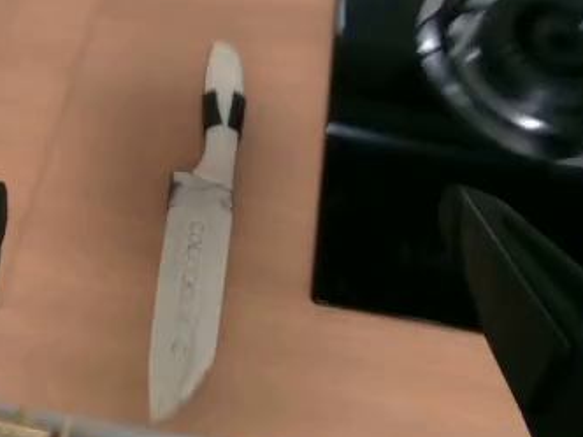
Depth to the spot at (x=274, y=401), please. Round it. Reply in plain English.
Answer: Approximately 32 cm.
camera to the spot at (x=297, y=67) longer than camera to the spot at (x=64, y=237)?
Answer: yes
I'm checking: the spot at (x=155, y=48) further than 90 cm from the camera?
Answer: no
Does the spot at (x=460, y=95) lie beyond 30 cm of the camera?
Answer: yes
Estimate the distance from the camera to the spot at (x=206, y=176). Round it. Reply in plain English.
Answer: Looks like 37 cm.
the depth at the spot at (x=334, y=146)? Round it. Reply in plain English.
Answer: It's about 41 cm away.
